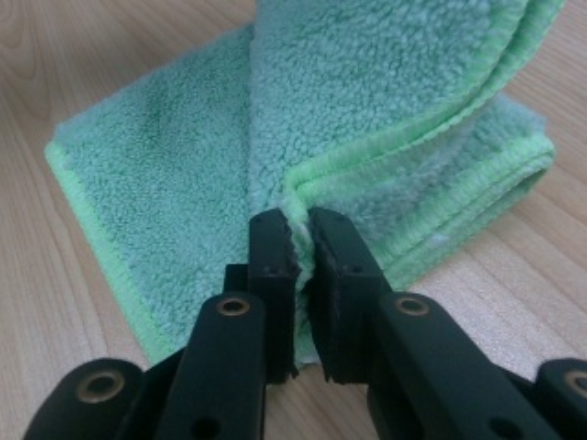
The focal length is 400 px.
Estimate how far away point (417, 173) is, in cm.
9.5
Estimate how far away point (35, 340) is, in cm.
13.2
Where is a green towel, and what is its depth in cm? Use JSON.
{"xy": [334, 110], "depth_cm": 10.0}
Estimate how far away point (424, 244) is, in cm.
9.6
